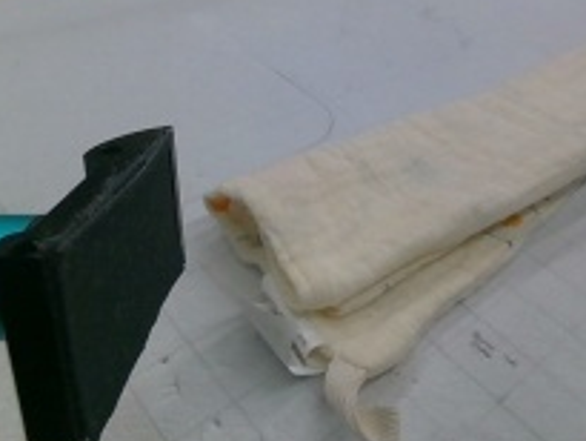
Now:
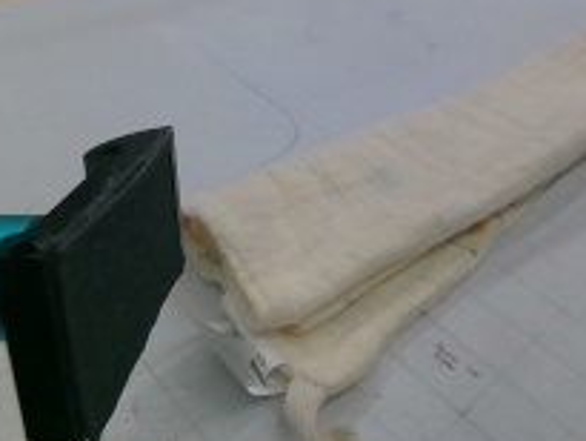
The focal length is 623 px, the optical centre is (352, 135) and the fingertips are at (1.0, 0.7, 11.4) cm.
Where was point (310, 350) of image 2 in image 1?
[349, 333]
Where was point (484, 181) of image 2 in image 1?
[521, 174]
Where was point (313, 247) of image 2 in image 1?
[351, 232]
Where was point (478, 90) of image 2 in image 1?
[513, 85]
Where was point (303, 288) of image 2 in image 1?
[343, 272]
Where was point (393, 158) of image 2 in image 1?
[429, 149]
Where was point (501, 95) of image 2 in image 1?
[537, 91]
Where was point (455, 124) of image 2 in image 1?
[491, 118]
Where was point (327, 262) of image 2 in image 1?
[366, 247]
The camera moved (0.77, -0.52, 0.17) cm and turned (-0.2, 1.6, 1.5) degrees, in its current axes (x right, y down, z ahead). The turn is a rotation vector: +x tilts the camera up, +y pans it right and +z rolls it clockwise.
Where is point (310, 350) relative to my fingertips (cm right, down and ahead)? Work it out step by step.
In image 1: (349, 333)
Lens distortion: small
With the camera's turn undone = (349, 333) rotated by (0.2, -1.6, -1.5) degrees = (337, 331)
Parallax in x = 337 − 310 = 27 px
Pixels from centre = 337 − 352 = -15 px
Depth = (focal length × move right − pixels from centre × move ahead) ÷ parallax = (623 × 0.77 − (-15) × 0.17) ÷ 27 = (479.71 − (-2.55)) ÷ 27 = 482.26 ÷ 27 = 17.9 cm
Right of the camera = (x − centre x) × depth ÷ focal length = (310 − 352) × 17.9 ÷ 623 = -1.2 cm
Down from the camera = (y − centre y) × depth ÷ focal length = (350 − 135) × 17.9 ÷ 623 = 6.2 cm
From the fingertips = (right, down, depth) − fingertips = (-1.2, 6.2, 17.9) − (1.0, 0.7, 11.4) = (-2.2, 5.5, 6.5) cm
Is that point where the fingertips would close? no
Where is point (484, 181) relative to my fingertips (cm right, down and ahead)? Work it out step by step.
In image 1: (521, 174)
Lens distortion: small
With the camera's turn undone = (521, 174) rotated by (0.2, -1.6, -1.5) degrees = (503, 167)
Parallax in x = 503 − 484 = 19 px
Pixels from centre = 503 − 352 = 151 px
Depth = (focal length × move right − pixels from centre × move ahead) ÷ parallax = (623 × 0.77 − 151 × 0.17) ÷ 19 = (479.71 − 25.67) ÷ 19 = 454.04 ÷ 19 = 23.9 cm
Right of the camera = (x − centre x) × depth ÷ focal length = (484 − 352) × 23.9 ÷ 623 = 5.1 cm
Down from the camera = (y − centre y) × depth ÷ focal length = (181 − 135) × 23.9 ÷ 623 = 1.8 cm
From the fingertips = (right, down, depth) − fingertips = (5.1, 1.8, 23.9) − (1.0, 0.7, 11.4) = (4.1, 1.1, 12.5) cm
Is that point where the fingertips would close? no
